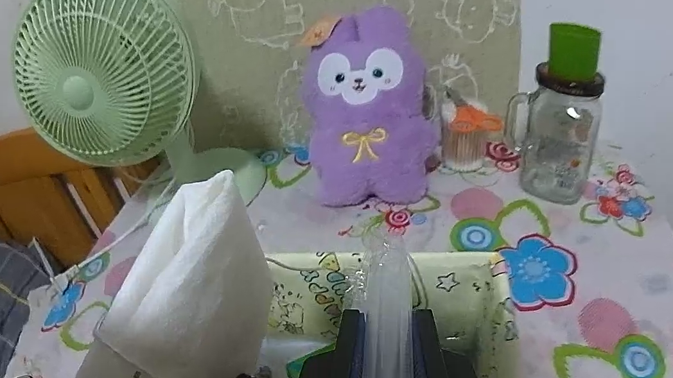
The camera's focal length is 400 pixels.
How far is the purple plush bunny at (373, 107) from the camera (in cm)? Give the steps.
True size ≈ 11.9 cm
Edge pixels: (311, 116), (422, 101)
Size in the image = sqrt((422 - 311)^2 + (116 - 101)^2) = 112 px
Depth = focal length * true size / size in the image = 400 * 11.9 / 112 = 42.5 cm
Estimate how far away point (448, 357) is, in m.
0.097
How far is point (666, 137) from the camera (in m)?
0.475
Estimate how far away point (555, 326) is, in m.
0.292
